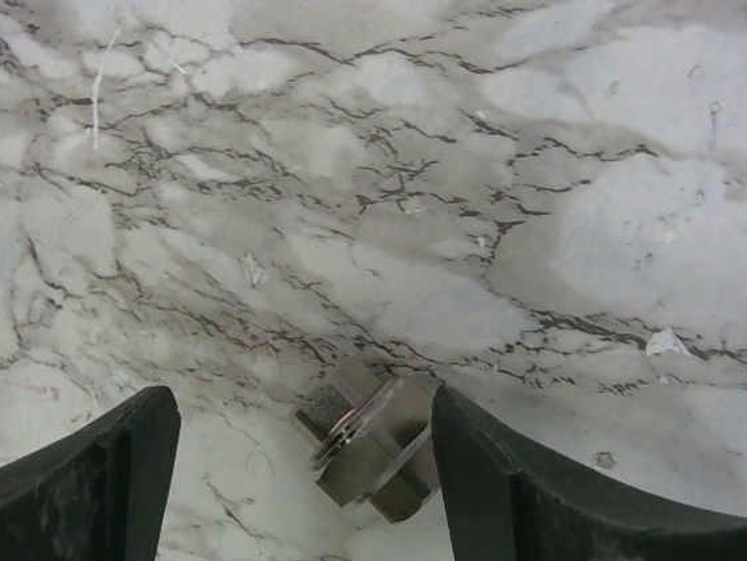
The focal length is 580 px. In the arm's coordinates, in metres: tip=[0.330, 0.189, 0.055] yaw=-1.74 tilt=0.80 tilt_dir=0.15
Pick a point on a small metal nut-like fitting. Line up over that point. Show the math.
Small metal nut-like fitting: pixel (360, 419)
Where the gripper would land: (340, 373)
Gap right in the picture ≈ 0.011 m
Gap up in the picture ≈ -0.009 m
Picture right, in the arm's axes = (cos(yaw), sin(yaw)) = (cos(-1.74), sin(-1.74)) = (-0.168, -0.986)
Picture up, in the arm's axes = (-sin(yaw), cos(yaw)) = (0.986, -0.168)
Move = gap right × picture right + gap up × picture up = 0.011 × (-0.168, -0.986) + (-0.009) × (0.986, -0.168) = (-0.011, -0.009) m
Goal = tip + move = (0.330, 0.189) + (-0.011, -0.009) = (0.319, 0.180) m
Distance to move = √((-0.011)² + (-0.009)²) = 0.014 m
Already lined up (within 0.02 m)? 0.014 < 0.02, so yes
